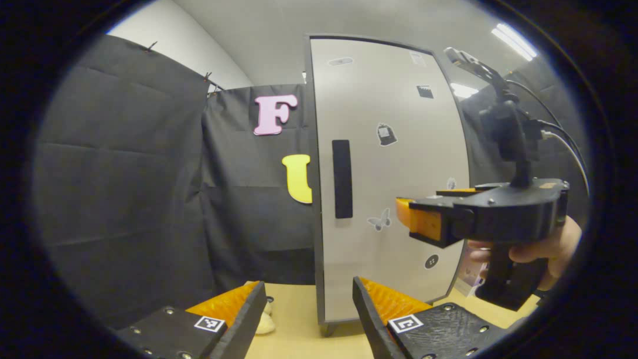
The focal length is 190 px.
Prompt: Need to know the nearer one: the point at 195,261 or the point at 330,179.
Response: point at 330,179

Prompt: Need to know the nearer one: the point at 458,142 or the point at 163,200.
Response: point at 458,142

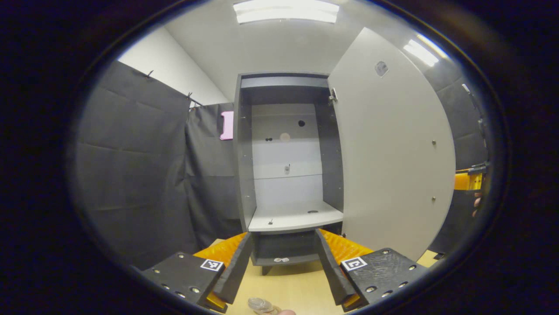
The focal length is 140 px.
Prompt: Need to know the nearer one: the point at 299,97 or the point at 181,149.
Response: point at 299,97

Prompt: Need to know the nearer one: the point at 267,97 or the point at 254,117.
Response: point at 267,97

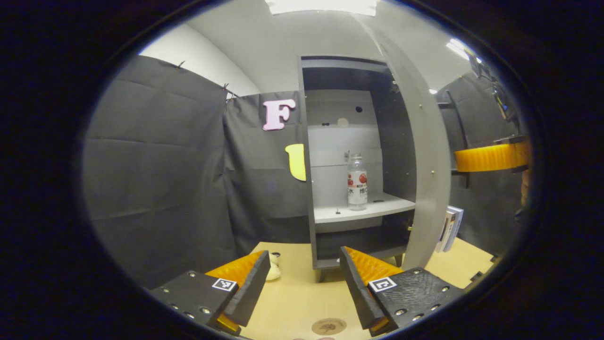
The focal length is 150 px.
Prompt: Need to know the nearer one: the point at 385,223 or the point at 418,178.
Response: point at 418,178

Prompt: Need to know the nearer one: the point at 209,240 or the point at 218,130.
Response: point at 209,240

